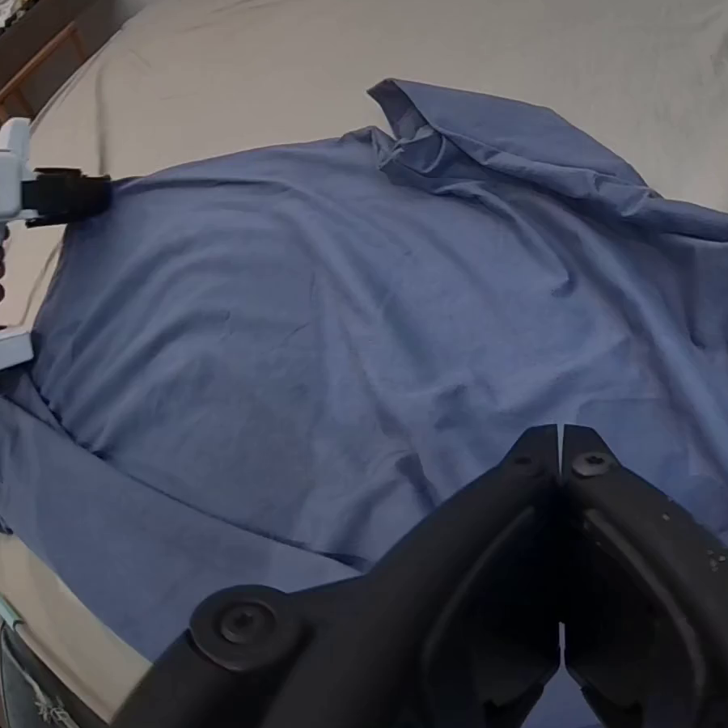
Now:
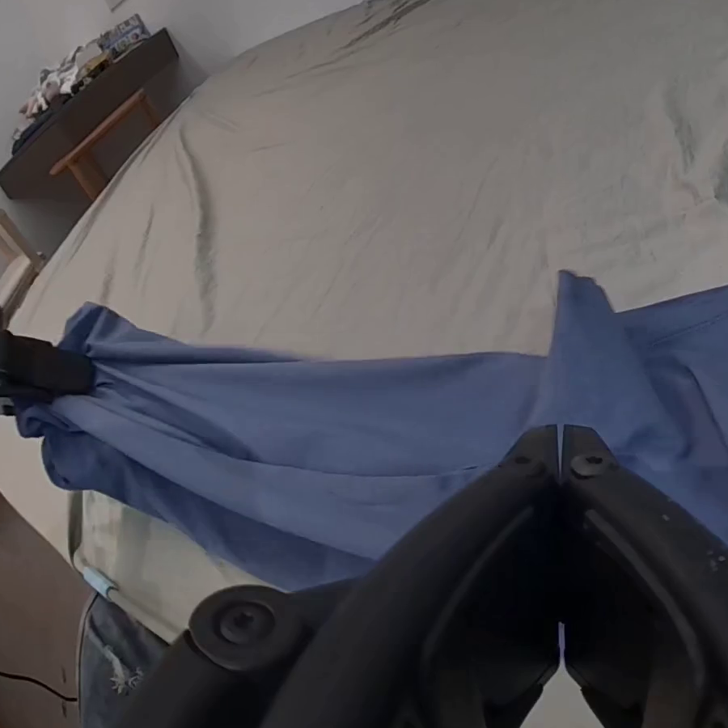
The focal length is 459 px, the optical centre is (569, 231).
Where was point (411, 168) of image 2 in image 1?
[312, 136]
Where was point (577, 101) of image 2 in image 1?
[522, 63]
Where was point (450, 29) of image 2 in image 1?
out of view
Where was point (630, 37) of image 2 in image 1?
out of view
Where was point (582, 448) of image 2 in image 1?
on the gripper
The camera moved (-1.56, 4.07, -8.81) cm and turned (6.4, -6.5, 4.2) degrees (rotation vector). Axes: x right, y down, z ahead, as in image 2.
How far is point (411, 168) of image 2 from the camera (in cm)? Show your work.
In image 1: (312, 136)
Lens distortion: too large to triangulate
Depth ~ 47.3 cm
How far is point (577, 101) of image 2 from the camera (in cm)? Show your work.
In image 1: (522, 63)
Lens distortion: too large to triangulate
Depth ~ 51.0 cm
